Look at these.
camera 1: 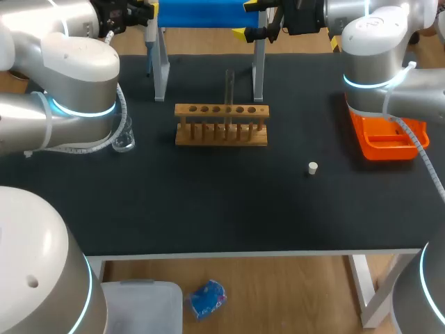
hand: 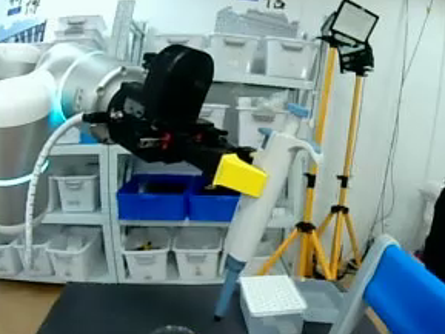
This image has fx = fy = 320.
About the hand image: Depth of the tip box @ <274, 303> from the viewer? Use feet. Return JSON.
{"result_ft": 1.8}
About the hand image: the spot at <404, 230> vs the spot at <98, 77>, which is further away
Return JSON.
{"result": "spot at <404, 230>"}
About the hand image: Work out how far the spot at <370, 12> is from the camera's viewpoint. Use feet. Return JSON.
{"result_ft": 5.0}
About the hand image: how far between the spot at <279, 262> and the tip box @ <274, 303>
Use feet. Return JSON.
{"result_ft": 5.6}
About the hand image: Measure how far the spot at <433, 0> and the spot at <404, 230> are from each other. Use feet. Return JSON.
{"result_ft": 7.1}
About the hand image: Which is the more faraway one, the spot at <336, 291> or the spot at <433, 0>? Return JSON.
{"result": "spot at <433, 0>"}
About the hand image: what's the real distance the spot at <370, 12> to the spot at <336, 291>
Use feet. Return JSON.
{"result_ft": 5.1}
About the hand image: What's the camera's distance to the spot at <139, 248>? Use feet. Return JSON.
{"result_ft": 6.9}
